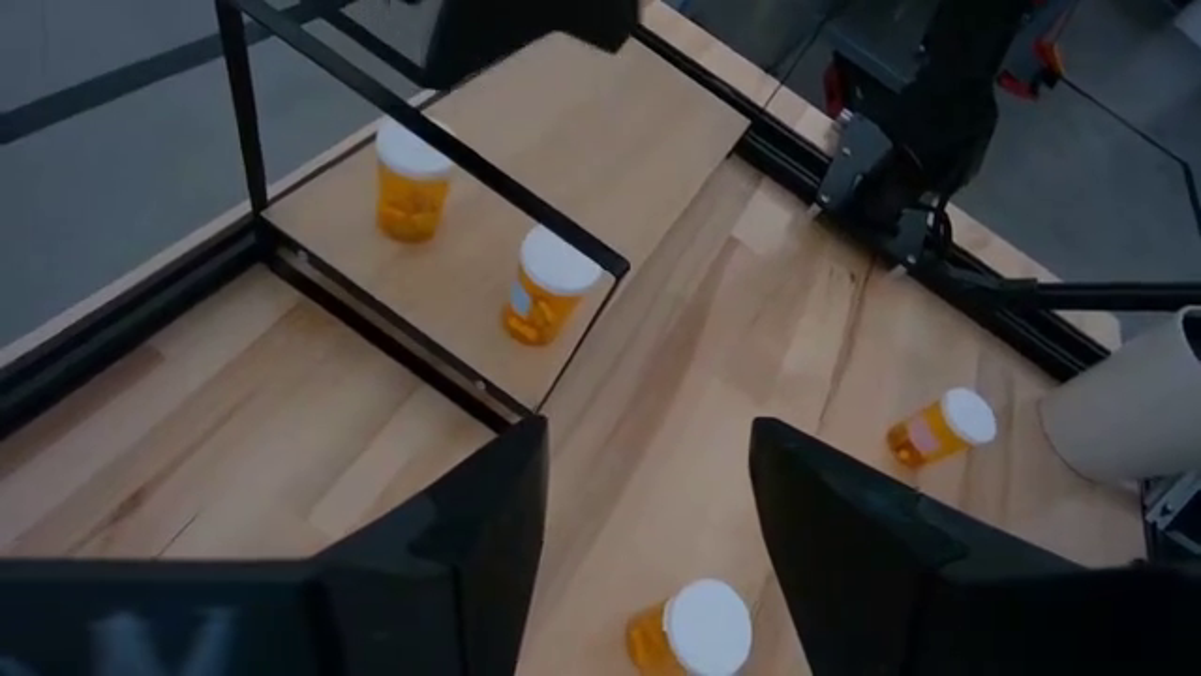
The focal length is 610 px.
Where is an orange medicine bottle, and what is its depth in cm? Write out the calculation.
Position in the image: (952, 425)
Edges: (932, 404), (950, 454)
Apparent size = √((950 - 932)² + (454 - 404)²) = 53 px
Physical size ≈ 4.0 cm
Depth = focal length · physical size / apparent size = 610 · 4.0 / 53 = 46.0 cm
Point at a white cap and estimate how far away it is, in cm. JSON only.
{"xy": [706, 616], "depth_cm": 29.9}
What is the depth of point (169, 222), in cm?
127.7
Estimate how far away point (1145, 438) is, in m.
0.51
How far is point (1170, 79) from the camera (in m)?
4.24
